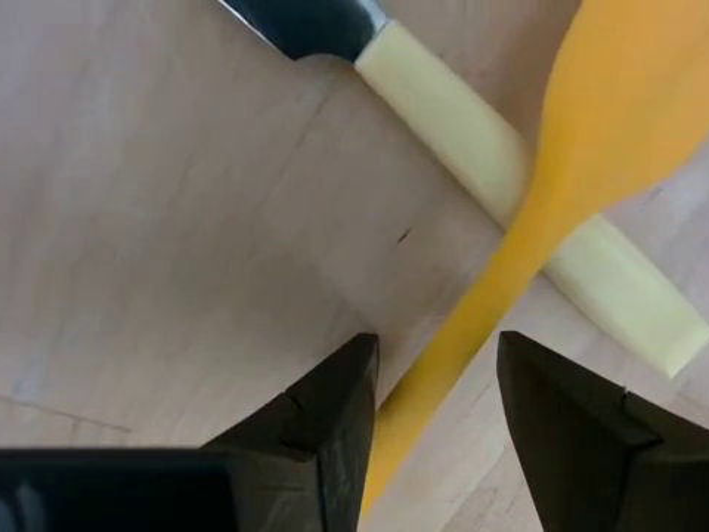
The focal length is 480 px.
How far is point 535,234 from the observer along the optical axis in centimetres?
8.7

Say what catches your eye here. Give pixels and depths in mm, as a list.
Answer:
- yellow-orange plastic spatula (562,192): 85 mm
- pale cream-handled metal knife (505,169): 87 mm
- wooden desk (89,222): 85 mm

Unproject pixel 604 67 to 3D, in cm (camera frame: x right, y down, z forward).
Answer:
(4.4, -3.5, 8.1)

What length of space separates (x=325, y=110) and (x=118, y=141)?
0.116ft

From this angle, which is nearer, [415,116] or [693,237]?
[415,116]

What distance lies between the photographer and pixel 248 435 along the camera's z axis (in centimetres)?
6.2

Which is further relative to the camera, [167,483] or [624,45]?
[624,45]

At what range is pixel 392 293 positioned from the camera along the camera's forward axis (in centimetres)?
10.1

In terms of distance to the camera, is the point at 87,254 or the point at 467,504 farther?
the point at 467,504

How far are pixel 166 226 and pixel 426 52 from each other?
55 mm

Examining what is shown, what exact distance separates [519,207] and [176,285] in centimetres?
6.6

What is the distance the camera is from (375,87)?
80mm

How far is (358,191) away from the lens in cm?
9.2

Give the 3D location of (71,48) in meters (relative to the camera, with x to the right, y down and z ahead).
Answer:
(-0.044, -0.034, 0.078)

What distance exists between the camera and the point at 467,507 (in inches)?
4.86

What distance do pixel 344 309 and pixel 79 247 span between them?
0.050m

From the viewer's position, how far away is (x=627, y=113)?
3.27 inches

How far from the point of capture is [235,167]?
8.7 cm
